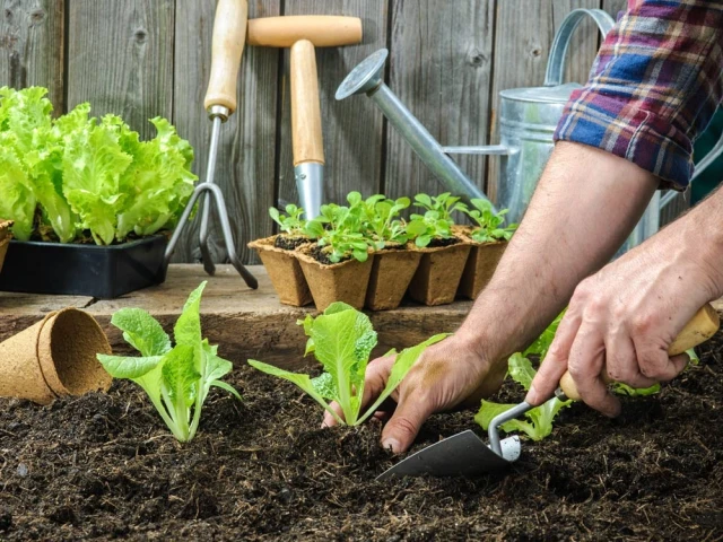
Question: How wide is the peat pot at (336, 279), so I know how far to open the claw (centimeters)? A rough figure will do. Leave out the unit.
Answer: 6

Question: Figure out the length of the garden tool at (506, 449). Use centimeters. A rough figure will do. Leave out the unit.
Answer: 27

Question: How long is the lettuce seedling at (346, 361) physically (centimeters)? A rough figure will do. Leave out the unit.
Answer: 15

